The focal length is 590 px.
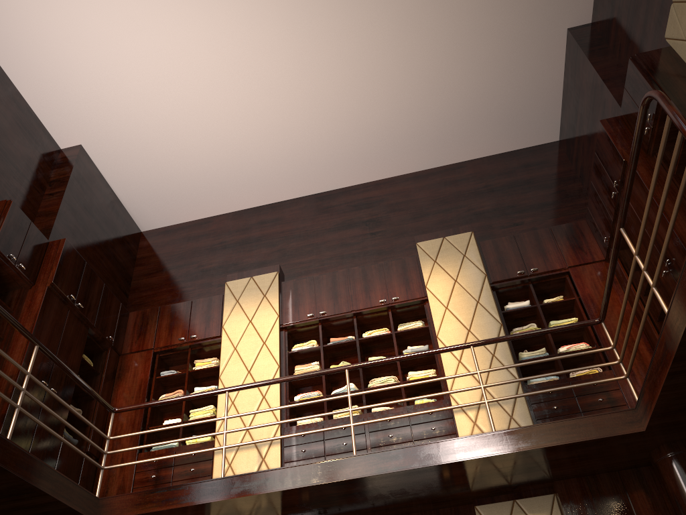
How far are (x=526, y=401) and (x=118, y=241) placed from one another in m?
4.99

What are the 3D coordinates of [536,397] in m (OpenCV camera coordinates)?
(1.61, 1.16, 4.94)

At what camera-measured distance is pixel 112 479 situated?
5269 millimetres

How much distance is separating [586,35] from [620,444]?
162 inches

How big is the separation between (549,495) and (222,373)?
3048mm

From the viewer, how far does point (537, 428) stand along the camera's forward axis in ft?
13.0

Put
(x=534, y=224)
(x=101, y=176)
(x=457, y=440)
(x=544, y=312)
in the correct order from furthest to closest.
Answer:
(x=101, y=176), (x=534, y=224), (x=544, y=312), (x=457, y=440)

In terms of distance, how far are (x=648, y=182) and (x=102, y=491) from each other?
5.21 metres

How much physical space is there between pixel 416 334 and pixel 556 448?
6.77 feet

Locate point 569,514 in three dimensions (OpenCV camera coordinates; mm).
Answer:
(1595, 1807, 4179)

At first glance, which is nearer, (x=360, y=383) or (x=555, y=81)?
(x=360, y=383)

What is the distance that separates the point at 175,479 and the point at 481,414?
2678mm

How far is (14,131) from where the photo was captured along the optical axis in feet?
19.7

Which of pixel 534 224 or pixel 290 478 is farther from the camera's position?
pixel 534 224

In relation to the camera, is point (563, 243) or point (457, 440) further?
point (563, 243)

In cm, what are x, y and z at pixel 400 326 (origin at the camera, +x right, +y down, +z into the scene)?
(57, 68, 580)

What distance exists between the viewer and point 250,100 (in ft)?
21.4

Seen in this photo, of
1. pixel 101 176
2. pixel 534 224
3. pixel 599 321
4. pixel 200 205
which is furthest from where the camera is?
pixel 200 205

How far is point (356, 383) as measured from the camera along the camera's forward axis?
5.73 metres

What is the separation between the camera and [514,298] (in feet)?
19.4

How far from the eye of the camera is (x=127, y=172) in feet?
23.3

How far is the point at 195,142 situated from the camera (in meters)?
6.87

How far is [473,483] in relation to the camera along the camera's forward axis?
4.26 metres
